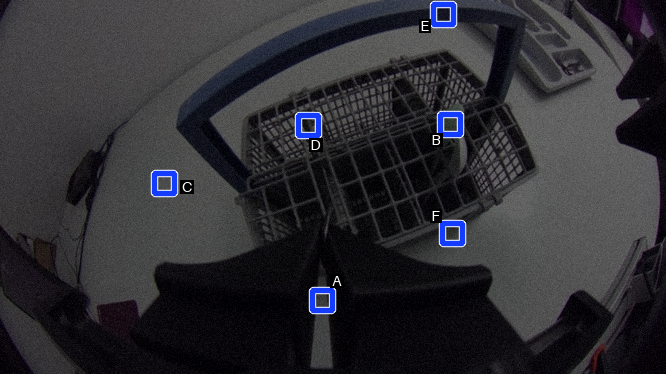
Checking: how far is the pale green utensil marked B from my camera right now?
Around 137 mm.
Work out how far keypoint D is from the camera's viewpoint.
The depth is 199 mm.
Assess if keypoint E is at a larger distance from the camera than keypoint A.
Nope
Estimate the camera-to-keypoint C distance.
Keypoint C sits about 384 mm away.
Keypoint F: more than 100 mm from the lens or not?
Yep
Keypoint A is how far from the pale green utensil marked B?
Straight line: 219 mm.
